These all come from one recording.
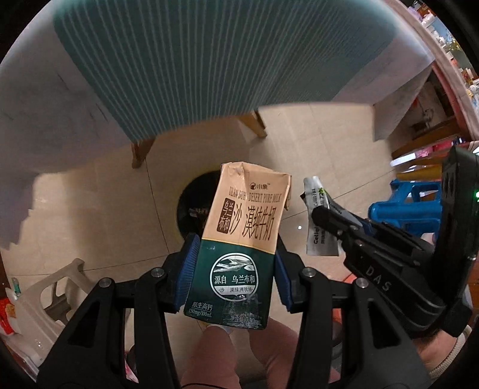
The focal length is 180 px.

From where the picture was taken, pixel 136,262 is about 622mm away.
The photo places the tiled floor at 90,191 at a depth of 620mm.
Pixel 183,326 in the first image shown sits 608mm from the camera.
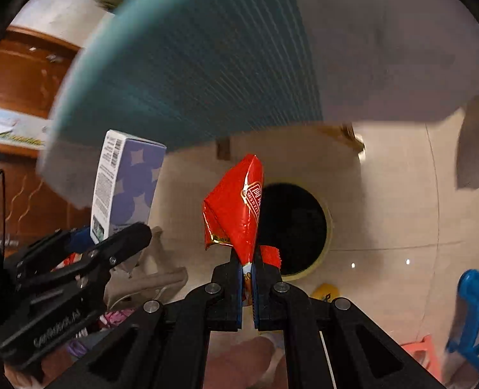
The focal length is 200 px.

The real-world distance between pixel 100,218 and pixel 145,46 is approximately 112mm.
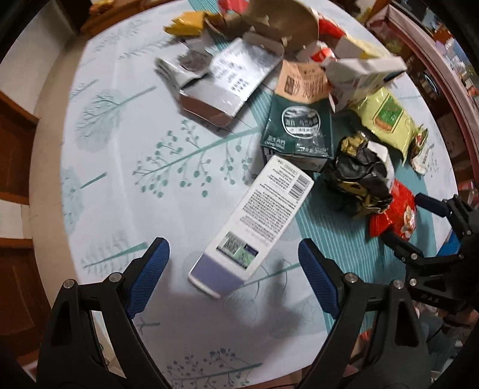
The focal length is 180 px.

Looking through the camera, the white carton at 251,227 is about 113mm away.
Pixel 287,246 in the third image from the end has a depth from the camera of 705mm.
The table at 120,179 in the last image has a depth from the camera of 150mm.
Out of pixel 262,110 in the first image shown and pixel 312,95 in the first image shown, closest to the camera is pixel 312,95 in the first image shown.
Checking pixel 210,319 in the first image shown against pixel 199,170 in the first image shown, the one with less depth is pixel 210,319 in the first image shown.
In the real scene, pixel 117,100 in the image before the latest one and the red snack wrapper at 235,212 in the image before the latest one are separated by 103mm, point to point.
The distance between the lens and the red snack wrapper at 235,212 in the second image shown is 105mm.
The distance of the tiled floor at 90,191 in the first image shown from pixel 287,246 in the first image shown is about 868mm.
